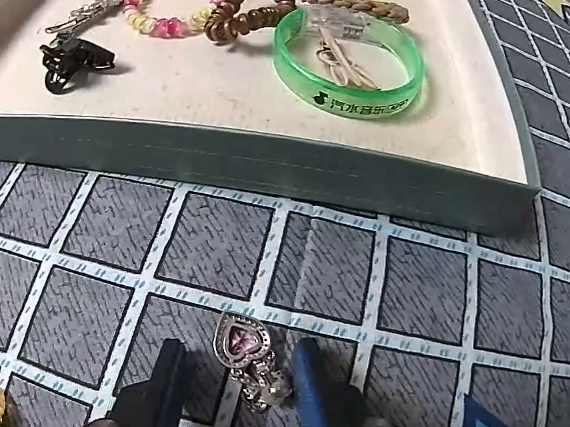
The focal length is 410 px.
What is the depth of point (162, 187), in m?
0.158
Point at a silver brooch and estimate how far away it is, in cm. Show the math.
Position in the image: (242, 340)
Endpoints: (229, 312), (268, 407)
Size in pixels = √((268 − 229)² + (407 − 312)²) = 103 px
True size ≈ 3.4 cm
Depth = focal length × true size ÷ size in pixels = 410 × 3.4 ÷ 103 = 13.5 cm
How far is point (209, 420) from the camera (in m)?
0.120
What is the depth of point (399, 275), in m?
0.140
